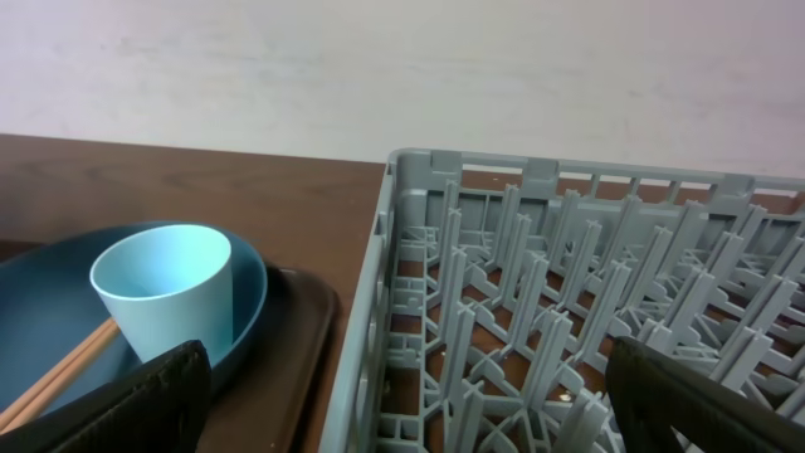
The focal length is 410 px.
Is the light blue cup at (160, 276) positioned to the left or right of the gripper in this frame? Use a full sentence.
To bring the tool in line with the light blue cup at (160, 276), nudge it left.
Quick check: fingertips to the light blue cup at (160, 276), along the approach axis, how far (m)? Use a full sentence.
The fingertips would come level with the light blue cup at (160, 276) after a forward move of 0.159 metres.
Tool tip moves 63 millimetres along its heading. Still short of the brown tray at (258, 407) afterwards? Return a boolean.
true
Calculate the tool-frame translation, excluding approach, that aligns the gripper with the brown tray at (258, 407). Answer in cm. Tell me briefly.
Shift 9.0 centimetres left and 14.2 centimetres down.
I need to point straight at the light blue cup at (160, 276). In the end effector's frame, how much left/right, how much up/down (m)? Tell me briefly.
Move 0.161 metres left and 0.073 metres down.
